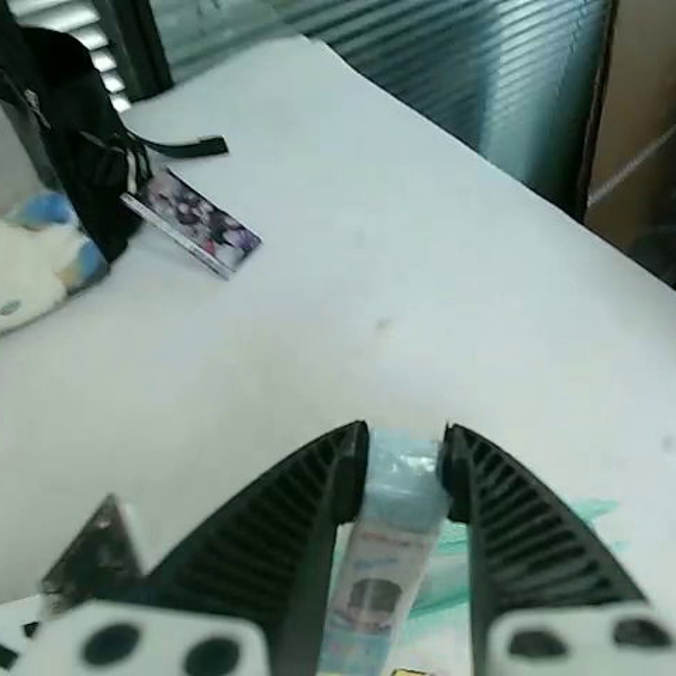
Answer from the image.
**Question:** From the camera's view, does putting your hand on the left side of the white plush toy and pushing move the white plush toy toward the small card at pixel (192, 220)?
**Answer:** yes

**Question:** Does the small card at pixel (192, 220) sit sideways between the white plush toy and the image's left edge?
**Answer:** no

